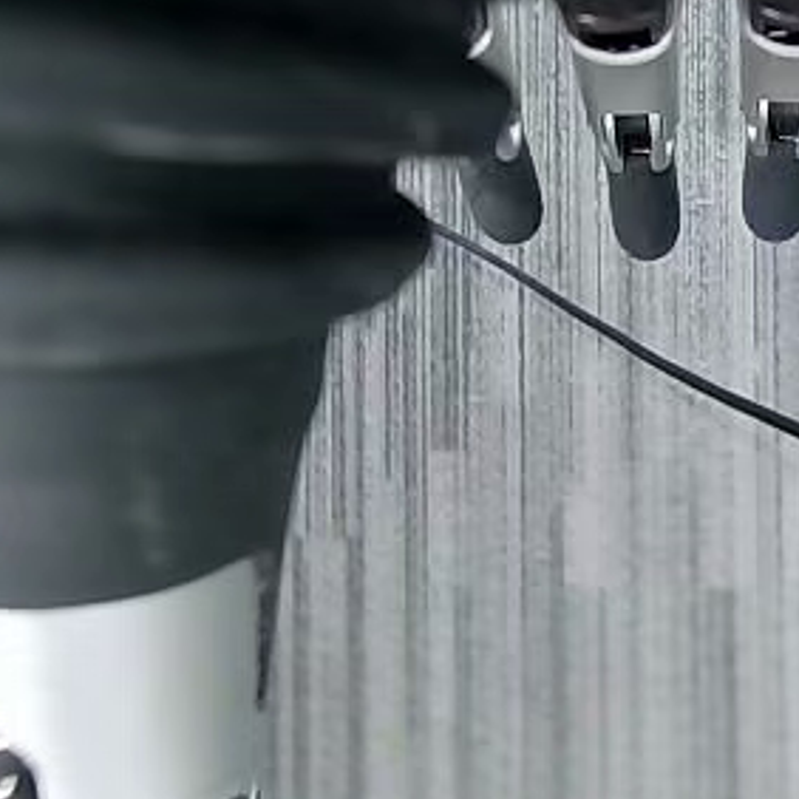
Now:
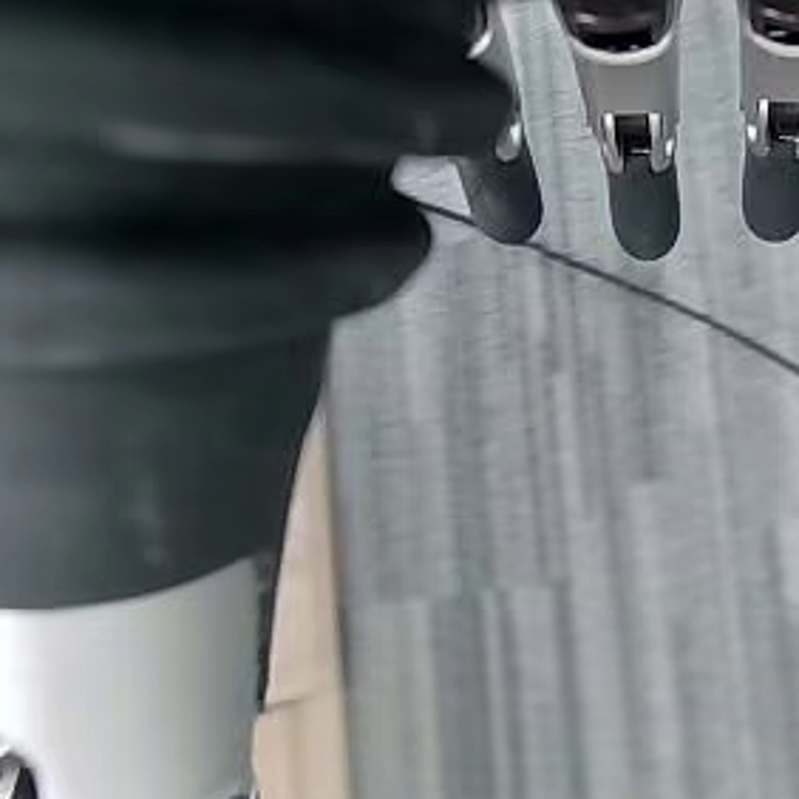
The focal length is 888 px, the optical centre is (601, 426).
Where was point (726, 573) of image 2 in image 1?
[508, 550]
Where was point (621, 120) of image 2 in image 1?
on the gripper
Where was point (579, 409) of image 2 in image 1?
[390, 377]
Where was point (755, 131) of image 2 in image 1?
on the gripper
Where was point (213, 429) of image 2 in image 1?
on the gripper
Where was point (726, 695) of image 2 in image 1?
[495, 664]
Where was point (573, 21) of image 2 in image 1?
on the gripper
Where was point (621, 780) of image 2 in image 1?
[391, 733]
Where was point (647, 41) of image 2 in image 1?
on the gripper
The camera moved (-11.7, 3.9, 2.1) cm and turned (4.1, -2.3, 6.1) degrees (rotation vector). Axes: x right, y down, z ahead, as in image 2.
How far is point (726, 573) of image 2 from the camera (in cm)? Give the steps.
Same point in image 1: (508, 550)
Lens distortion: small
Without the rotation = (508, 550) rotated by (-4.1, 2.3, -6.1) degrees = (560, 622)
Disparity in x = 560 - 726 = -166 px
Pixels from centre = 560 - 601 = -41 px
Depth = (focal length * move right - pixels from centre * move ahead) / disparity = (888 * (-11.7) - (-41) * 2.1) / (-166) = (-10389.6 - (-86.1)) / (-166) = -10303.5 / (-166) = 62.1 cm
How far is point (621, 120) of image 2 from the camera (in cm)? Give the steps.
Same point in image 1: it moves with the camera, so can't triangulate
Estimated depth ≈ 15.4 cm
